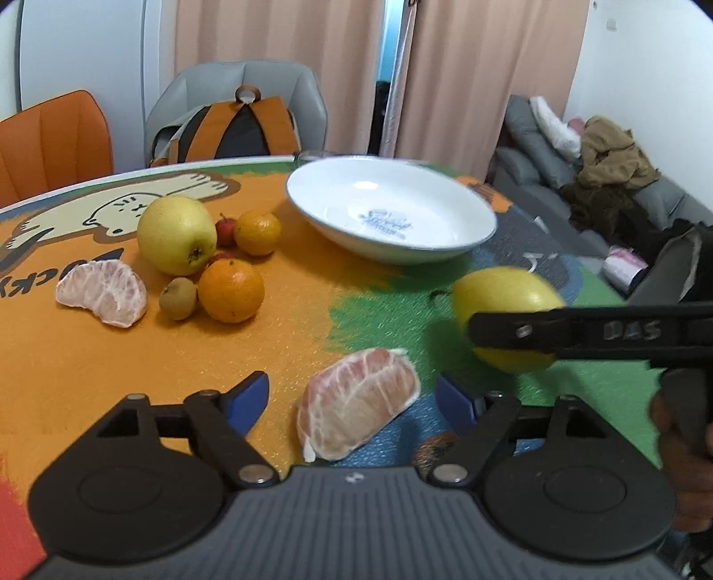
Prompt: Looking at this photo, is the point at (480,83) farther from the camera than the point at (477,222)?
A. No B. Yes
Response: B

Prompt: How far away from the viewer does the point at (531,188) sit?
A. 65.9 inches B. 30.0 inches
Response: A

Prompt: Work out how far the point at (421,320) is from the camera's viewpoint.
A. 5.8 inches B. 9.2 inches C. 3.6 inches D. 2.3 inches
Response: B

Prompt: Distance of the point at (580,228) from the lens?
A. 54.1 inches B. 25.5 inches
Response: A

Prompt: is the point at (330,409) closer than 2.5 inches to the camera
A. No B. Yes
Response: A

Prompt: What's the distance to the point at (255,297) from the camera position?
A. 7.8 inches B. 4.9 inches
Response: A

